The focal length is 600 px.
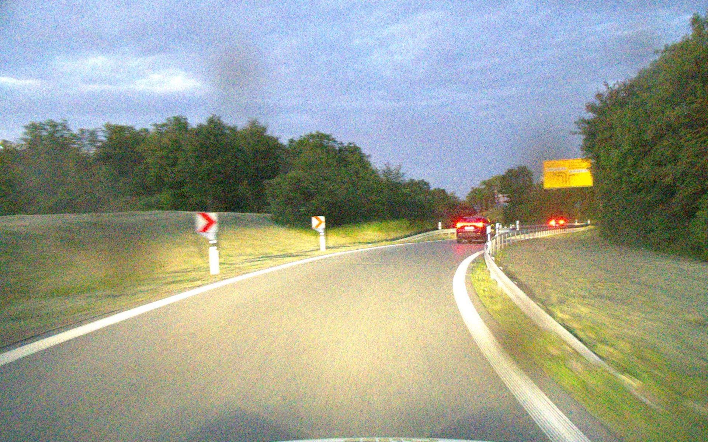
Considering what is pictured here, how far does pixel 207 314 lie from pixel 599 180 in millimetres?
43564

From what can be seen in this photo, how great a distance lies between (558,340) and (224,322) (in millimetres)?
4765

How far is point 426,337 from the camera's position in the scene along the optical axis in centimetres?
803

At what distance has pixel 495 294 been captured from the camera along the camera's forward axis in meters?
13.2

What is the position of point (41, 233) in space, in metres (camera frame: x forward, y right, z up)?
(14.95, -8.01, -0.39)

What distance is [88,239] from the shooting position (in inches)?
634

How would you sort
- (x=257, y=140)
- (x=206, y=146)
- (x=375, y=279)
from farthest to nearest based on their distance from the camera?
1. (x=257, y=140)
2. (x=206, y=146)
3. (x=375, y=279)

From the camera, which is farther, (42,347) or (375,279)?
(375,279)

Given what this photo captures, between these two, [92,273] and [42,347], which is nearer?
[42,347]

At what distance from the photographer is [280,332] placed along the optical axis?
322 inches

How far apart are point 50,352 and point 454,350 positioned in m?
4.73

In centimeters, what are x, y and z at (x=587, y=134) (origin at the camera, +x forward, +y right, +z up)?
(4611, 1760, 611)

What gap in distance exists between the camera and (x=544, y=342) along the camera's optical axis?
24.8 ft

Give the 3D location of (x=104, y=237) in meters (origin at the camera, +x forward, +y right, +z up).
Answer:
(17.21, -7.38, -0.55)

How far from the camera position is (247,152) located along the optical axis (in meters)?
41.5

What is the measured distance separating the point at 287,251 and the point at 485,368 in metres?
23.7

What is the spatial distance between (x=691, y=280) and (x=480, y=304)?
23.2 ft

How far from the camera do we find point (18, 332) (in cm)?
798

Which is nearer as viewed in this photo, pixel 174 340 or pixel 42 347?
pixel 42 347

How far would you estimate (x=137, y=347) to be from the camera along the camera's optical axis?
23.3 ft

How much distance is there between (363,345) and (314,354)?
2.45 ft

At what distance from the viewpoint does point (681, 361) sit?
6.50 meters

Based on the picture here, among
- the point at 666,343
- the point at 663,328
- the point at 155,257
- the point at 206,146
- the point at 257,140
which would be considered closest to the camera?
the point at 666,343
